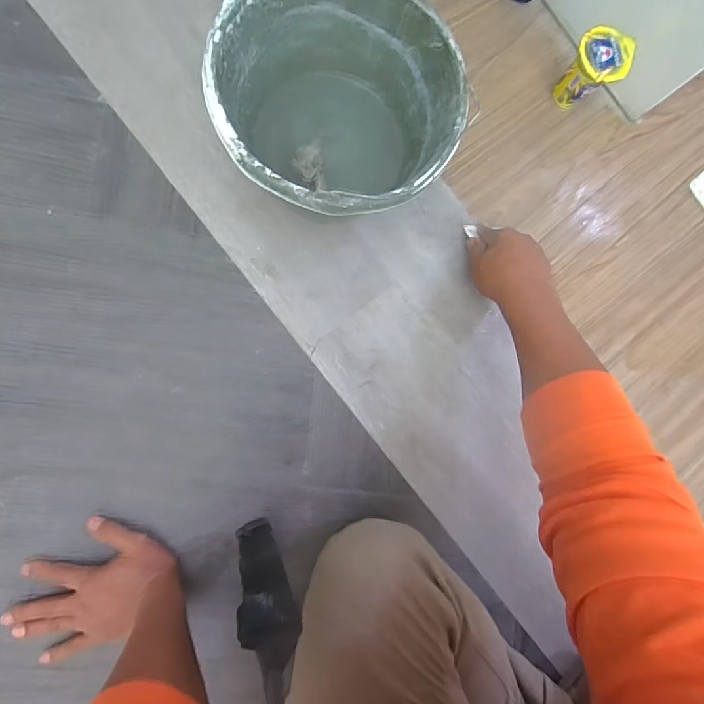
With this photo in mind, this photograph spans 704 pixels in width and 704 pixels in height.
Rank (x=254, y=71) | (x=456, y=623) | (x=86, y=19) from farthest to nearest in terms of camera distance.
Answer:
1. (x=86, y=19)
2. (x=254, y=71)
3. (x=456, y=623)

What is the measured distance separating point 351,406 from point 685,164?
0.636 metres

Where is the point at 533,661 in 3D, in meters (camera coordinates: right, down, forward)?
(0.235, 0.402, 0.541)

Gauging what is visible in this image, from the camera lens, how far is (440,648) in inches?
15.44

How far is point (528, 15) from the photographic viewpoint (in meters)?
0.614

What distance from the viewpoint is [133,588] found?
452mm

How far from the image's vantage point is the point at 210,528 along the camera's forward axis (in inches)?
20.03

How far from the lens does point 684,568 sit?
0.261m

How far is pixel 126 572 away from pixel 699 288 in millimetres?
859

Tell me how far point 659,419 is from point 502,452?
0.255 m

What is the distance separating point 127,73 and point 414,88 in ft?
1.173

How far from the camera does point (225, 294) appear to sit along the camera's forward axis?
53.0 cm

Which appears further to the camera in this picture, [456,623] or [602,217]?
[602,217]

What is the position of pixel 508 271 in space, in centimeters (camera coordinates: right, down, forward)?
(17.4, -9.0, 46.4)

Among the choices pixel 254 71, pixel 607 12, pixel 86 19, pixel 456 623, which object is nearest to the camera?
pixel 456 623

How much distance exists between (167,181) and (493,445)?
546 mm

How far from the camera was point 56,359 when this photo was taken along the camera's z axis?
1.619 ft

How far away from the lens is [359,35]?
459mm

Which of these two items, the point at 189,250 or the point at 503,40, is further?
the point at 503,40

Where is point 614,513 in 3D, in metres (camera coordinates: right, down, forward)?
(0.190, 0.117, 0.301)

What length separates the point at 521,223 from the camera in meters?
0.603

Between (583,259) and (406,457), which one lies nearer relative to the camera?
(406,457)

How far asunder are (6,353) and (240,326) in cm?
26.5
